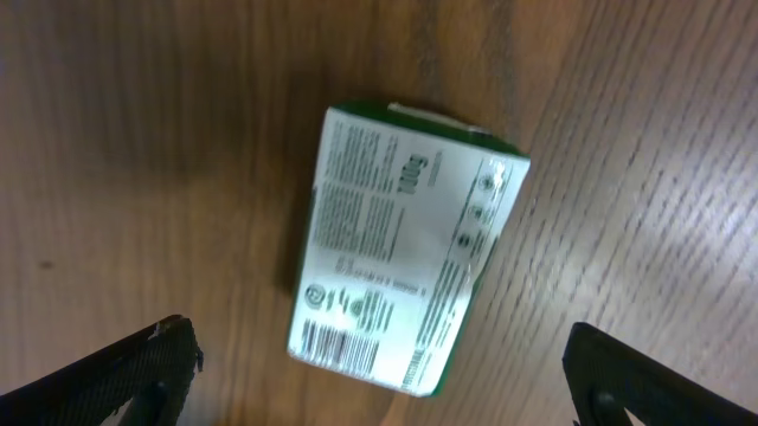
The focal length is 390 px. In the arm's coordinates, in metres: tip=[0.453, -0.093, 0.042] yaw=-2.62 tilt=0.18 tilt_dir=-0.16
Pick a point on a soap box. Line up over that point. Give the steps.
Soap box: pixel (419, 178)
Going straight down, the gripper lands at: (386, 300)
Error right in the image ≈ 0.009 m
Error up in the image ≈ 0.040 m
Image right, in the arm's axes = (cos(yaw), sin(yaw)) = (cos(-2.62), sin(-2.62)) = (-0.867, -0.498)
Image up, in the arm's axes = (-sin(yaw), cos(yaw)) = (0.498, -0.867)
Move = error right * image right + error up * image up = 0.009 * (-0.867, -0.498) + 0.040 * (0.498, -0.867) = (0.012, -0.039) m
Target = tip + move = (0.453, -0.093) + (0.012, -0.039) = (0.465, -0.132) m
Distance to move = sqrt(0.012^2 + (-0.039)^2) = 0.041 m
Already lined up (within 0.02 m)? 0.041 >= 0.02, so no
